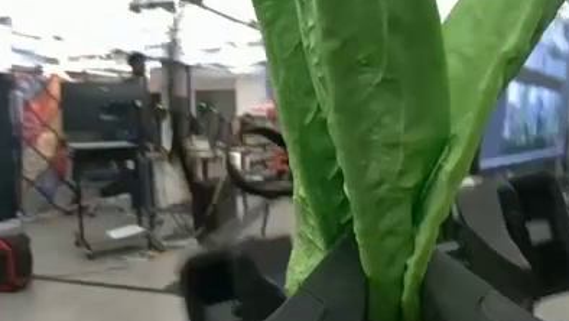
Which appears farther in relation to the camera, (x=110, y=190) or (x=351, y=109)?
(x=110, y=190)

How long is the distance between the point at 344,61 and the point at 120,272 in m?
3.85

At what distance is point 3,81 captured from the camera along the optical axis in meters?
4.65

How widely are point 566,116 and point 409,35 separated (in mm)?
1320

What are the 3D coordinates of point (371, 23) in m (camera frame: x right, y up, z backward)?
(0.016, 0.024, -0.082)

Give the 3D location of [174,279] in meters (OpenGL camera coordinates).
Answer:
(-0.779, -0.857, -3.457)

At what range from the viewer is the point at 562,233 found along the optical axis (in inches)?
8.73

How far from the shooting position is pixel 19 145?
4.78 metres

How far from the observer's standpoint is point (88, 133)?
4.04 metres

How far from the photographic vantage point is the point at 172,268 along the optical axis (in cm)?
371.5

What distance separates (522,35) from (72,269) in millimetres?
4040

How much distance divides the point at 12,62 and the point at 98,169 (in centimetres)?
145.9

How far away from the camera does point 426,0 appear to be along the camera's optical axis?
82 millimetres

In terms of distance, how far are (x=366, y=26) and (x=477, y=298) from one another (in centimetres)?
4.9

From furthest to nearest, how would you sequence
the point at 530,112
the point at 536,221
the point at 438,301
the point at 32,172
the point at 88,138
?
the point at 32,172
the point at 88,138
the point at 530,112
the point at 536,221
the point at 438,301

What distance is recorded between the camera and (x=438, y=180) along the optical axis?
85 mm

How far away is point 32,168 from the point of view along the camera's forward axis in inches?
190.19

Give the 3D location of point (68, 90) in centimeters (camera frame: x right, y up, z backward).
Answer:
(-171.6, 56.2, -398.0)

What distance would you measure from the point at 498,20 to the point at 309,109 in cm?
4.5

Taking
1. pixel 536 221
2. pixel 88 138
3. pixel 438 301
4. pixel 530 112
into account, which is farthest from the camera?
pixel 88 138

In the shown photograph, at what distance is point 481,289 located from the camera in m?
0.07

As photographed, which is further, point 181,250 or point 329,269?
point 181,250

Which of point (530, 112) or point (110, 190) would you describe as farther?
point (110, 190)
